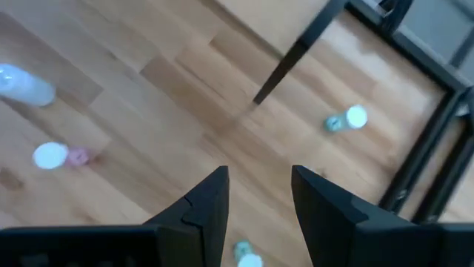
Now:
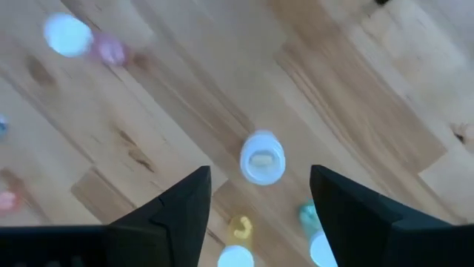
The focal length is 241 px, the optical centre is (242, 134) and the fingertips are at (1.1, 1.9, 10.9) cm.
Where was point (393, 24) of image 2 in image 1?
[267, 114]
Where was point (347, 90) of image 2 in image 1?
[248, 156]
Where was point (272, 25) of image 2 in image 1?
[193, 123]
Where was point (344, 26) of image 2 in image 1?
[239, 118]
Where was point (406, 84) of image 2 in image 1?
[284, 148]
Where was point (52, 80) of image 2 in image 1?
[22, 185]
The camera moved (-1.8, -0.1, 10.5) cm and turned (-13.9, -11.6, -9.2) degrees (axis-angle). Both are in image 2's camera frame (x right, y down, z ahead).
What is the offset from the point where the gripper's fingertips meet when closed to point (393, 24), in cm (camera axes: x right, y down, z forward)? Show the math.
Same point in image 1: (267, 114)
Lens distortion: small
Without the rotation = (267, 114) rotated by (13.9, 11.6, 9.2) degrees = (329, 59)
Shift in x = 329 - 393 = -64 px
Pixels from centre = 329 - 242 = 87 px
Depth = (focal length * move right - pixels from centre * move ahead) / shift = (241 * (-1.8) - 87 * 10.5) / (-64) = (-433.8 - 913.5) / (-64) = -1347.3 / (-64) = 21.1 cm
Right of the camera ≈ 13.4 cm
Down from the camera ≈ -9.7 cm
From the fingertips = (right, down, depth) - fingertips = (13.4, -9.7, 21.1) - (1.1, 1.9, 10.9) = (12.3, -11.6, 10.2) cm
Is that point where the fingertips would close? no
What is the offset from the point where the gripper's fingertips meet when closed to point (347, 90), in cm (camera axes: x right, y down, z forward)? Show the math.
Same point in image 1: (248, 156)
Lens distortion: small
Without the rotation = (248, 156) rotated by (13.9, 11.6, 9.2) degrees = (299, 102)
Shift in x = 299 - 347 = -48 px
Pixels from centre = 299 - 242 = 57 px
Depth = (focal length * move right - pixels from centre * move ahead) / shift = (241 * (-1.8) - 57 * 10.5) / (-48) = (-433.8 - 598.5) / (-48) = -1032.3 / (-48) = 21.5 cm
Right of the camera = (x - centre x) * depth / focal length = (347 - 242) * 21.5 / 241 = 9.4 cm
Down from the camera = (y - centre y) * depth / focal length = (90 - 134) * 21.5 / 241 = -3.9 cm
From the fingertips = (right, down, depth) - fingertips = (9.4, -3.9, 21.5) - (1.1, 1.9, 10.9) = (8.3, -5.8, 10.6) cm
Is that point where the fingertips would close? no
